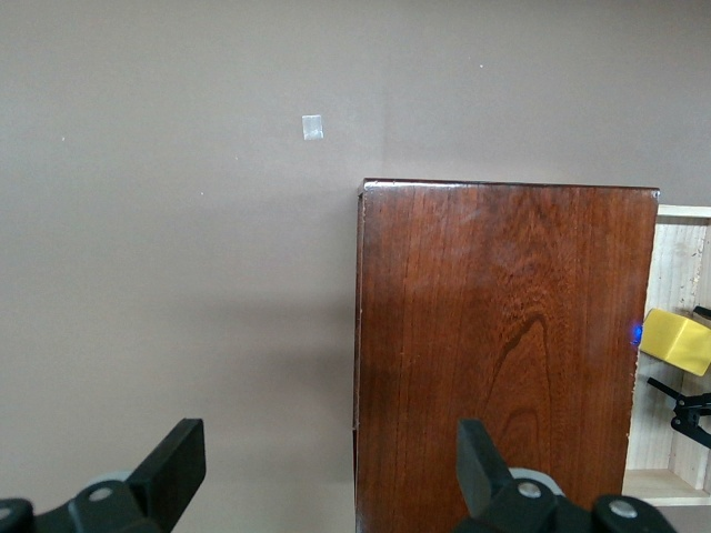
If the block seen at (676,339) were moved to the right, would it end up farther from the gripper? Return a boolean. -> true
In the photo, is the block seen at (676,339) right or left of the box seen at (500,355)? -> right
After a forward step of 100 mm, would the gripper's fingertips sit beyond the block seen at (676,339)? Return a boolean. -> false
